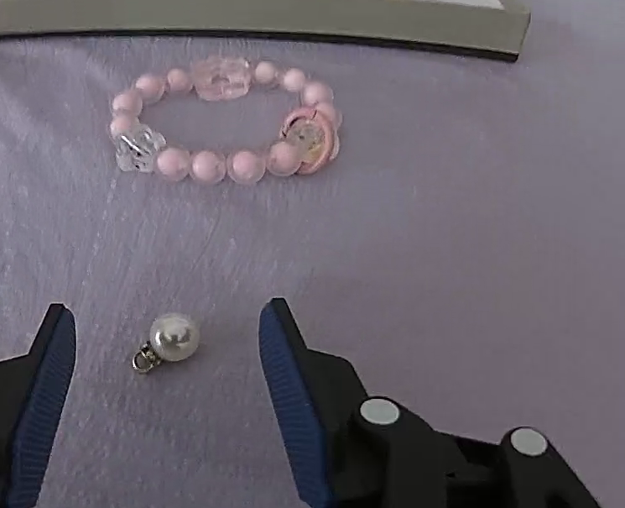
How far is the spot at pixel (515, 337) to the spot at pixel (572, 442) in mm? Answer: ~39 millimetres
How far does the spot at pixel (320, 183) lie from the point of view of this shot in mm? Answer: ~181 millimetres
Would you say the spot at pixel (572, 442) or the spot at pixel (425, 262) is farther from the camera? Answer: The spot at pixel (425, 262)
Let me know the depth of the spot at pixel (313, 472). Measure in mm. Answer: ~81 millimetres
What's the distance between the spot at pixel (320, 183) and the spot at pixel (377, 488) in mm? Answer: ~123 millimetres
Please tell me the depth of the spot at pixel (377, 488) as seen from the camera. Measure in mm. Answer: ~75 millimetres
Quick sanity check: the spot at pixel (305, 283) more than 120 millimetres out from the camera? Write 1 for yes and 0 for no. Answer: 1
